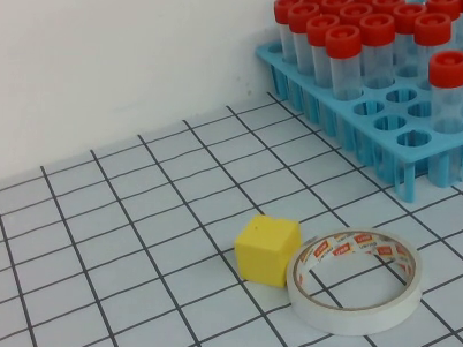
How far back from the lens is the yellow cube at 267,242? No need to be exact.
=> 48 centimetres
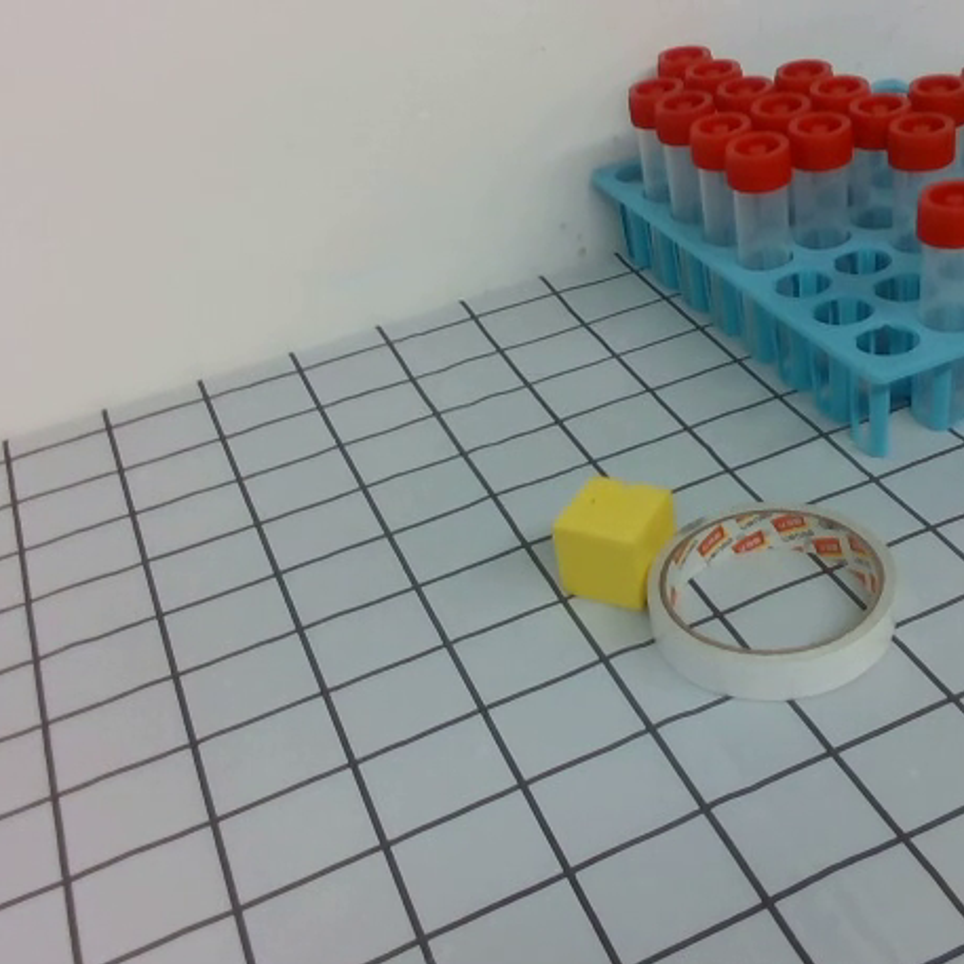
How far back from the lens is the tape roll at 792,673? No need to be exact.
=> 44 centimetres
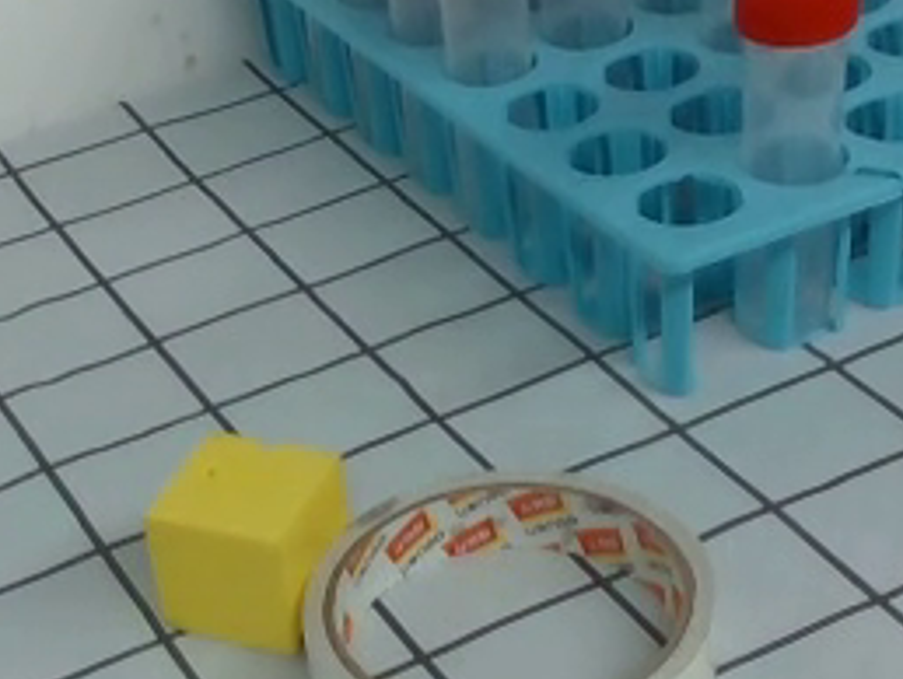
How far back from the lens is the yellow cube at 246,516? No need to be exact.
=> 48 centimetres
